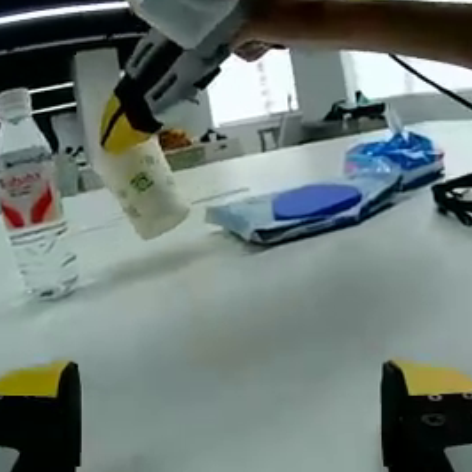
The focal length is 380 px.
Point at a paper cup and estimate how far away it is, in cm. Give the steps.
Location: (137, 176)
Edge pixels: (125, 152), (164, 231)
Size in pixels = √((164 − 125)² + (231 − 152)²) = 88 px
Real size ≈ 8.4 cm
Distance from the camera = focal length × real size / size in pixels = 380 × 8.4 / 88 = 36.3 cm
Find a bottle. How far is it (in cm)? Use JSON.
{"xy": [31, 213], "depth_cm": 27.0}
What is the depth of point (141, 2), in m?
0.22
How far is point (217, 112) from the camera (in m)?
5.20
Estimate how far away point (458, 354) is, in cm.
14.1
